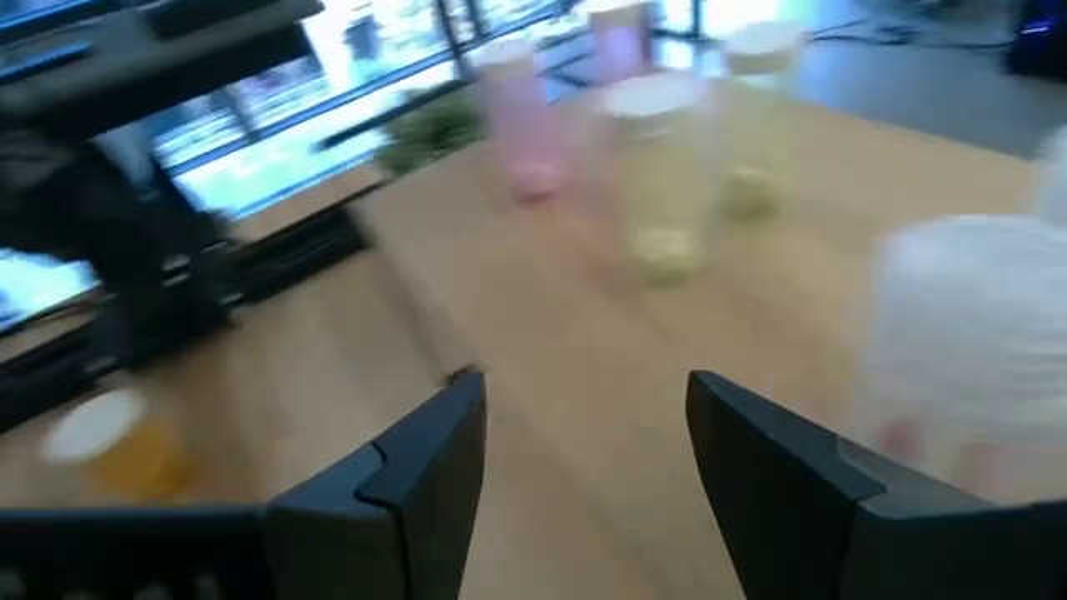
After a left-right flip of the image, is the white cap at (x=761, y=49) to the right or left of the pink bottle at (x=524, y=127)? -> left
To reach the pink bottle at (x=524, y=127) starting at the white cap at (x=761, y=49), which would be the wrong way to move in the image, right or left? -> right
